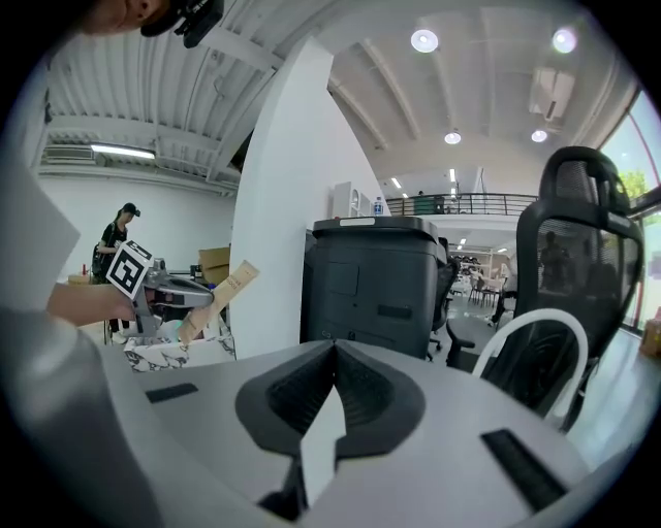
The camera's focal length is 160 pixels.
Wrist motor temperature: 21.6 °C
- I wonder if the spot at pixel (x=437, y=142) is further away from the camera than the spot @ (x=223, y=294). Return JSON.
- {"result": true}
- Tell me how far it is between the spot @ (x=223, y=294) and the spot at pixel (x=208, y=250). (in cm) Return JSON.
- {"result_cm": 173.2}
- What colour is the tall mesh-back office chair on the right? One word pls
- Black
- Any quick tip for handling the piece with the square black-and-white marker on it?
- Don't cover or scuff the marker.
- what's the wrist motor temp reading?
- The wrist motor temperature reads 21.6 °C.
- Give me the range from the camera to the spot at pixel (x=208, y=250). (in cm) Return JSON.
- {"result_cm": 149.0}
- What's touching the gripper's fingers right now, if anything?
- A thin, flat white piece is between the dark fingers.
